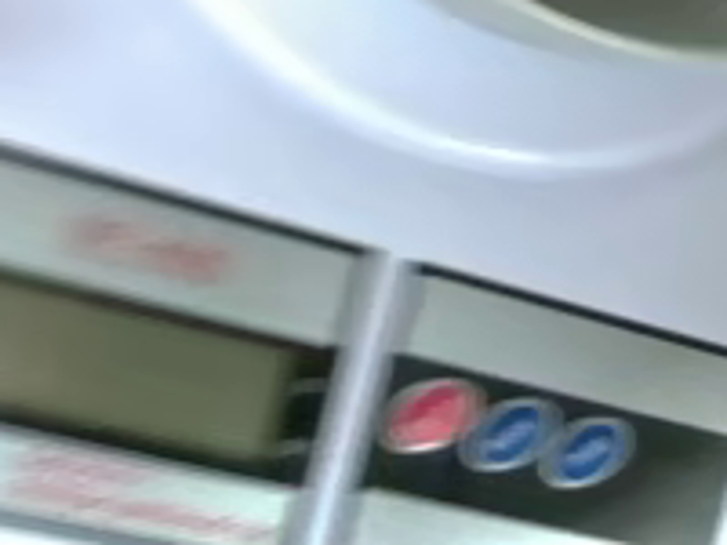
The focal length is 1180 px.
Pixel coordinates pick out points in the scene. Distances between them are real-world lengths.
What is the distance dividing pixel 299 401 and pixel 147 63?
2.24 inches

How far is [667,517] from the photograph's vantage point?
0.206m

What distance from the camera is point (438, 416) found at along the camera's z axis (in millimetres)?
199

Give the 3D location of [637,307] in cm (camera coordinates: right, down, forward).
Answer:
(4.8, 0.6, 20.3)

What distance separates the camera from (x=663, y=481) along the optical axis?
20.6 cm

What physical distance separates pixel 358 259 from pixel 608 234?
4.3 cm

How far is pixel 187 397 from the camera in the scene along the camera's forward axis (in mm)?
194

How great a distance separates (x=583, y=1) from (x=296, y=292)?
6.4 centimetres

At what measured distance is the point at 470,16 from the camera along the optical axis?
165mm

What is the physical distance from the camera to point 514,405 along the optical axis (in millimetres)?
201

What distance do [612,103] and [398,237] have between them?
0.134 ft

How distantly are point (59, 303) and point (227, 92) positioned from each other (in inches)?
1.62

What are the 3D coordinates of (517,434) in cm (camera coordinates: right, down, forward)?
(2.7, 2.8, 20.2)

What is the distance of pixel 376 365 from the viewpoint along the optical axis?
0.648 ft

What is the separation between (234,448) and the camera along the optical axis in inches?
7.69

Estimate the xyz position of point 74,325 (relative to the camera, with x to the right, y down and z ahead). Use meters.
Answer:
(-0.043, 0.009, 0.191)

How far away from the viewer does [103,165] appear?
0.190 metres
